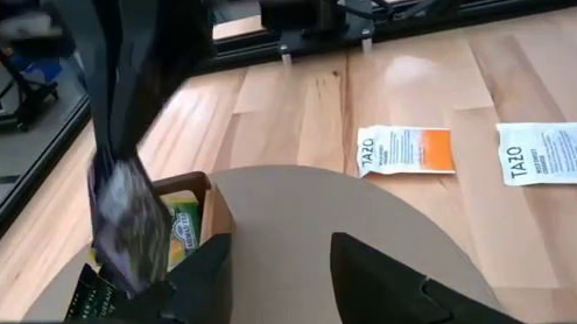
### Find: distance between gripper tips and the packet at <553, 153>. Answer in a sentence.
The separation between the fingertips and the packet at <553, 153> measures 11.6 in.

